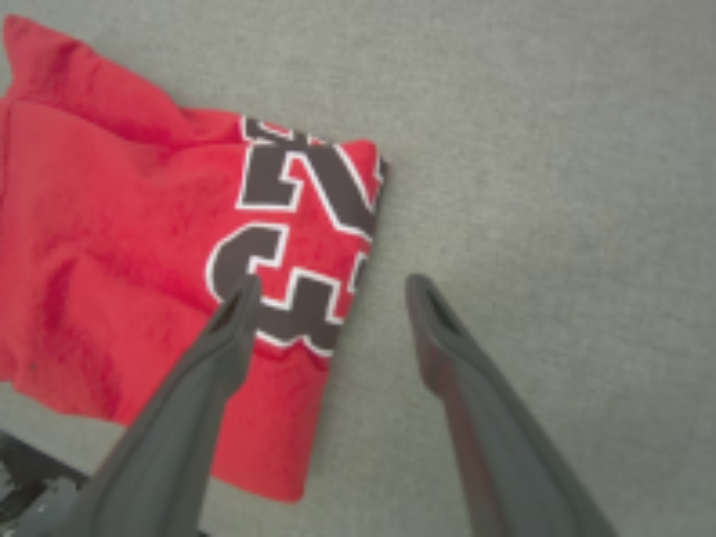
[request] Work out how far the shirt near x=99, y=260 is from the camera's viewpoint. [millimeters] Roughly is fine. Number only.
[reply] 160
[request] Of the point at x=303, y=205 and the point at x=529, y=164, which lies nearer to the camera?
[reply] point at x=303, y=205
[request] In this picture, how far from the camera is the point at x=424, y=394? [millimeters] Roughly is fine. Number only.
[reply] 164
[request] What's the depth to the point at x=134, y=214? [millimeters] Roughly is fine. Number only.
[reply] 159
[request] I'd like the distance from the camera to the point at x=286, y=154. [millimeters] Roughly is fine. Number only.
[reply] 152
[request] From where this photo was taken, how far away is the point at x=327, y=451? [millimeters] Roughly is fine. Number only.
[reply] 167
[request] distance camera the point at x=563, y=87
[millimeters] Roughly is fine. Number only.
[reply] 179
